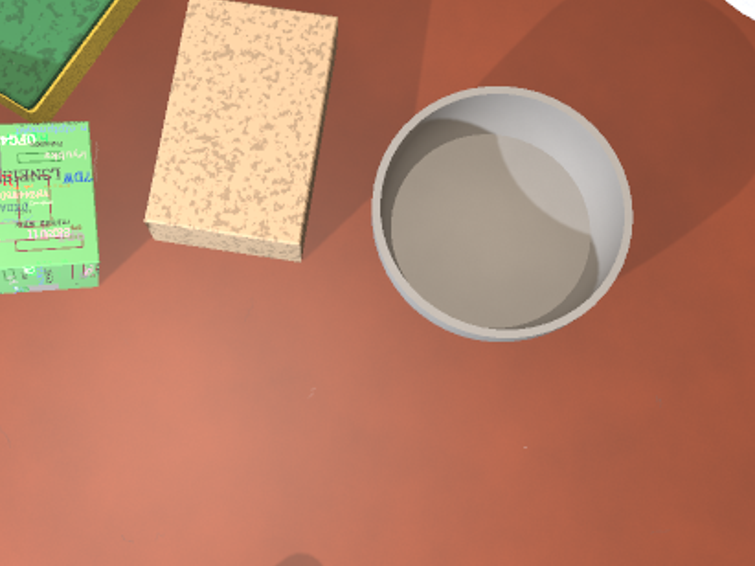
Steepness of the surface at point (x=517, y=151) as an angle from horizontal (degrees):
1 deg
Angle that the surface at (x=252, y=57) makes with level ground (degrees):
0 deg
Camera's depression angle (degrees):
78 deg
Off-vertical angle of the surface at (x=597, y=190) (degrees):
14 deg
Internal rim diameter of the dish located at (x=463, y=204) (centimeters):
9.4 centimetres
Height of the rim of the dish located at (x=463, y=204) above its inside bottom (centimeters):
3.1 centimetres
